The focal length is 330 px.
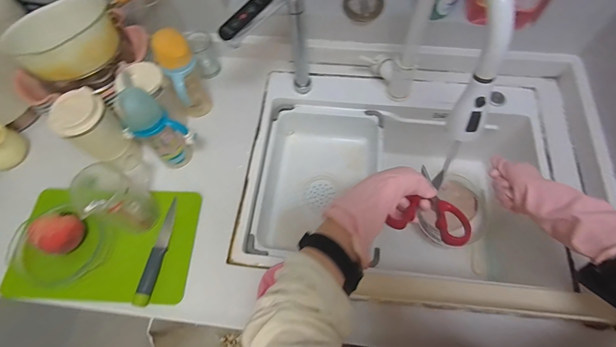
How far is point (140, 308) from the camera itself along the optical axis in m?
0.563

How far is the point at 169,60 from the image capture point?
0.601m

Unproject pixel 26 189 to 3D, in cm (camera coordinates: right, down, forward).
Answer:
(-62.0, 3.4, 73.6)

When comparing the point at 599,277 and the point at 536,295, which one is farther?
the point at 536,295

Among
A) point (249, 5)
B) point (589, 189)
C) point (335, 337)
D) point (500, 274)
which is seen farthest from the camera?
point (500, 274)

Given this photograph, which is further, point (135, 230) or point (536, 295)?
point (135, 230)

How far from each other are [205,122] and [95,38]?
248 mm

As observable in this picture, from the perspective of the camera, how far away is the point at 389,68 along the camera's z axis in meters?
0.695

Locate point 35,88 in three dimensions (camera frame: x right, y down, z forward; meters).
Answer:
(-0.527, -0.164, 0.646)

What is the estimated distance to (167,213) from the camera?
653 millimetres

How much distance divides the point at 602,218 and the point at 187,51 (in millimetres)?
690

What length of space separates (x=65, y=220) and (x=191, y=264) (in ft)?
0.759

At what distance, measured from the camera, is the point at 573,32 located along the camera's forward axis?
28.49 inches

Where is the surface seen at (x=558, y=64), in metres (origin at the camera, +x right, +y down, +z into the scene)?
(0.535, -0.233, 0.706)

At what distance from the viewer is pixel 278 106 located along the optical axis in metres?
0.771

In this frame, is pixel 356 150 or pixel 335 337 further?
pixel 356 150

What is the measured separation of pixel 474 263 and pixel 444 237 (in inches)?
15.90

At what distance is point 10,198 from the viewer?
2.360 feet

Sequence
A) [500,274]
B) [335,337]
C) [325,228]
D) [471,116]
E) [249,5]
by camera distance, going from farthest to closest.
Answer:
[500,274]
[249,5]
[471,116]
[325,228]
[335,337]

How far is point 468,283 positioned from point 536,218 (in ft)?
0.486

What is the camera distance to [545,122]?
70.2 cm

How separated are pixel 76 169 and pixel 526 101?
1046 mm

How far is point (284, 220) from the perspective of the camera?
0.751 metres
